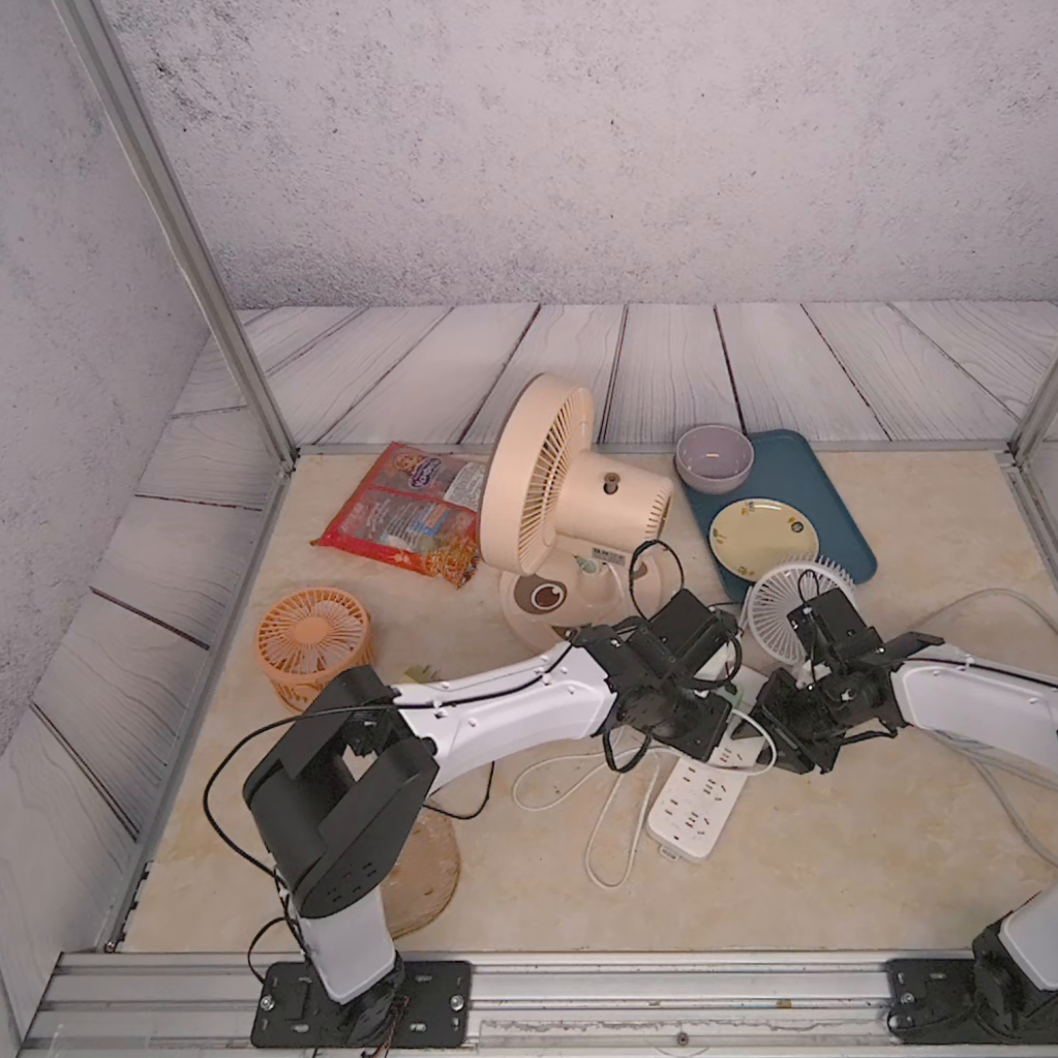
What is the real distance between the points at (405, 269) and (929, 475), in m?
0.829
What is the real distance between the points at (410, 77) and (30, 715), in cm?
75.2
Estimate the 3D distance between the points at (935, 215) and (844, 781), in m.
0.700
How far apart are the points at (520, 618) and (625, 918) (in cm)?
37.3
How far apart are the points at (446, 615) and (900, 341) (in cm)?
74.9
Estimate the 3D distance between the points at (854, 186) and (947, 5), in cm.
20.0
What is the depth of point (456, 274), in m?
1.047
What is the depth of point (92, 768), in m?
0.814
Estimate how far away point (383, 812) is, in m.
0.453
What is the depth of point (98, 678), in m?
0.821
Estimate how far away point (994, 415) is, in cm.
123.3
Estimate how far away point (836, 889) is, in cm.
81.6
